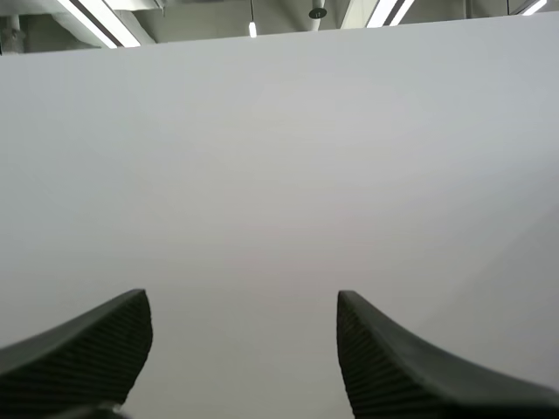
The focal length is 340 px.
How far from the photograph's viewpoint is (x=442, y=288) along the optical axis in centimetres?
38.5

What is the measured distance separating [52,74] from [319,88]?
30.4cm

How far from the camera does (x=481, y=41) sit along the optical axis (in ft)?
1.245

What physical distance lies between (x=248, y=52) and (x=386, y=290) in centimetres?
31.0

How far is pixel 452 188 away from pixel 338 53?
0.199m

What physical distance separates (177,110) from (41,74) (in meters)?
0.163

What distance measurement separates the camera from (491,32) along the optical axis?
379 millimetres

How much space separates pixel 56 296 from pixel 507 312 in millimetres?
523

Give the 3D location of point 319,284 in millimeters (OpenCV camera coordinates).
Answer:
(43, 81, 386)

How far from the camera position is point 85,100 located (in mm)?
383

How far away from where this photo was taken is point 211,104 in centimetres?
37.9

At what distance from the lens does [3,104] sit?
38.5 cm

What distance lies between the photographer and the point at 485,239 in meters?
0.384

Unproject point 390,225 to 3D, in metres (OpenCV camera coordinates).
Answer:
(0.124, 0.014, 0.383)

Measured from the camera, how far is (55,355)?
0.071 m

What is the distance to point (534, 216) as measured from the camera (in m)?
0.383

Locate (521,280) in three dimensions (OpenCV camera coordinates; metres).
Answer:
(0.275, 0.078, 0.385)

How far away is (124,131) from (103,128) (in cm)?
2.5
